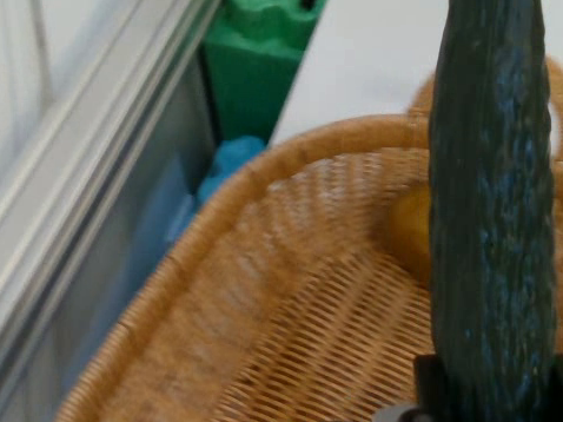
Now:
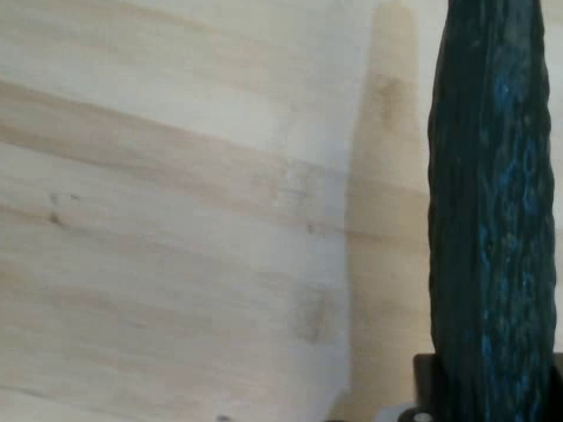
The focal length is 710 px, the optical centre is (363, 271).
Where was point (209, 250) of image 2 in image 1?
out of view
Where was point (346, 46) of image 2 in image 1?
out of view
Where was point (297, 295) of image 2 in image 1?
out of view
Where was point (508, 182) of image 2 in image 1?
moved
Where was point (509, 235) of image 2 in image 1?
moved
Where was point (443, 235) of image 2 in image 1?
moved
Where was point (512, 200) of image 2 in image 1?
moved
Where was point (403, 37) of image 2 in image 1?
out of view
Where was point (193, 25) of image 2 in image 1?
out of view
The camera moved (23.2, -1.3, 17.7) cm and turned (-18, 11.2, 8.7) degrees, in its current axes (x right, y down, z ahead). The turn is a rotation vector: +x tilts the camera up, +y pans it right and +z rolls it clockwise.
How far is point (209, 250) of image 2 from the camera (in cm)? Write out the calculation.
Match in image 1: out of view, so can't triangulate
Depth by eye ≈ 28.2 cm
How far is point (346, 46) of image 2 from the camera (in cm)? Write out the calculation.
Match in image 1: out of view, so can't triangulate
Depth by eye ≈ 31.6 cm
